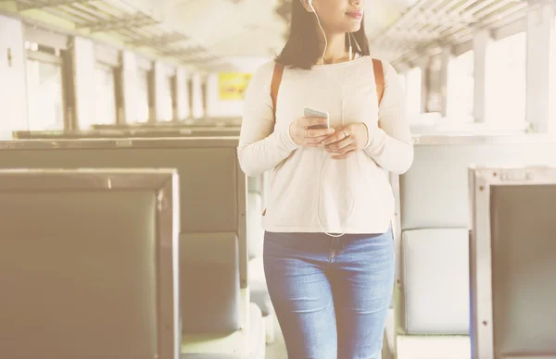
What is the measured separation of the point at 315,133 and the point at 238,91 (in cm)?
2533

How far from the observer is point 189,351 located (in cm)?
241

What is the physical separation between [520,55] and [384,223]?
25.3 ft

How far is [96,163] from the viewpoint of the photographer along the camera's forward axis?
2.73m

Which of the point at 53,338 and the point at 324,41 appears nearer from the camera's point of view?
the point at 53,338

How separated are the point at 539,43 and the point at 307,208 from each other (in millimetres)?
6998

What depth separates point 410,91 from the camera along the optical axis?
693 inches

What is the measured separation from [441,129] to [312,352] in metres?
3.17

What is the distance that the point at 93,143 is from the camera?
2.75 meters

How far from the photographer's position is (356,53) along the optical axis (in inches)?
70.0

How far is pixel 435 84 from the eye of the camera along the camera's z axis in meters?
14.0

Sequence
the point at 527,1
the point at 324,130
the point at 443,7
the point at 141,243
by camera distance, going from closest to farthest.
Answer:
the point at 141,243, the point at 324,130, the point at 527,1, the point at 443,7

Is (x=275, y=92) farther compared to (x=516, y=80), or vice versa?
(x=516, y=80)

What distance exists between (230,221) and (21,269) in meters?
1.57

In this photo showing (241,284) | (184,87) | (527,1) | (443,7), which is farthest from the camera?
(184,87)

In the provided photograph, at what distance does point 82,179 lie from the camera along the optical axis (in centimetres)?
120

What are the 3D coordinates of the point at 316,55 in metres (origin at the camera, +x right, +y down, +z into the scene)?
(0.11, -0.36, 1.67)

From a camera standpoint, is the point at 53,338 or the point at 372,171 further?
the point at 372,171

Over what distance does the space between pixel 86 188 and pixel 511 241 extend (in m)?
0.90

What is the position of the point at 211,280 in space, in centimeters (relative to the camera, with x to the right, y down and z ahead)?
(-30, 46, 259)

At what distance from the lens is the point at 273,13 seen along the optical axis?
56.0 feet

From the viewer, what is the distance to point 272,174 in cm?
166

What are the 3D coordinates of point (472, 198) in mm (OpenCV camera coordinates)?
(414, 40, 1220)
